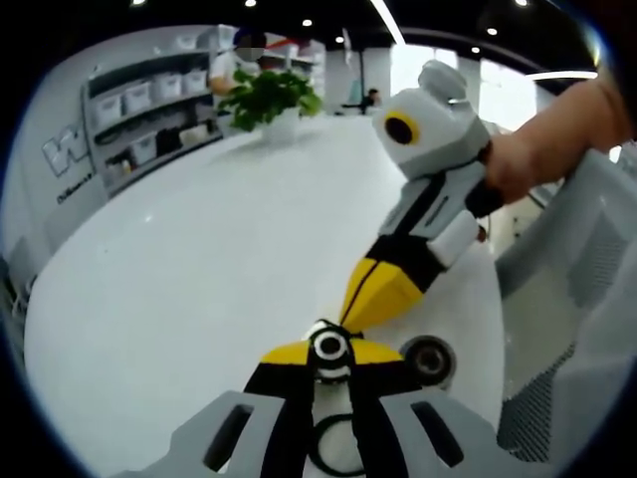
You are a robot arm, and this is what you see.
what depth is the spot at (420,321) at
Roughly 15cm from the viewpoint.
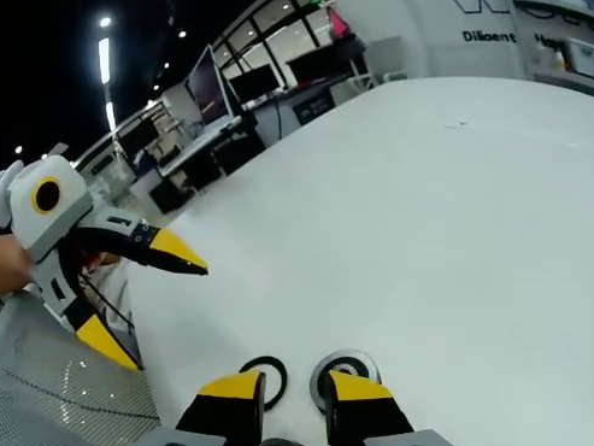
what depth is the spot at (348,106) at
Roughly 70cm from the viewpoint.
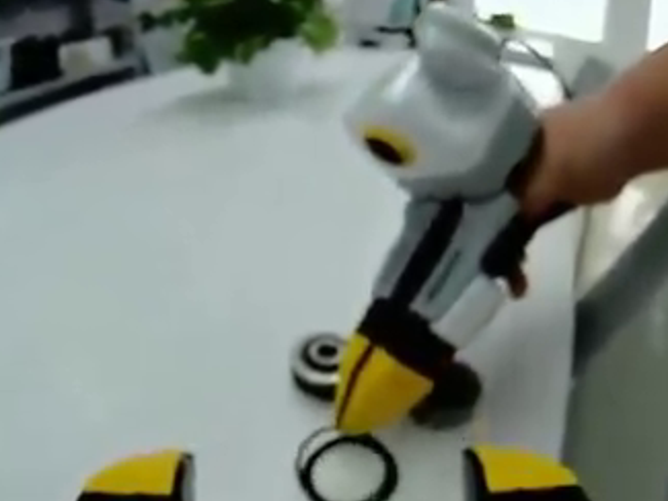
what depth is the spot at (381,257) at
Roughly 36cm from the viewpoint.
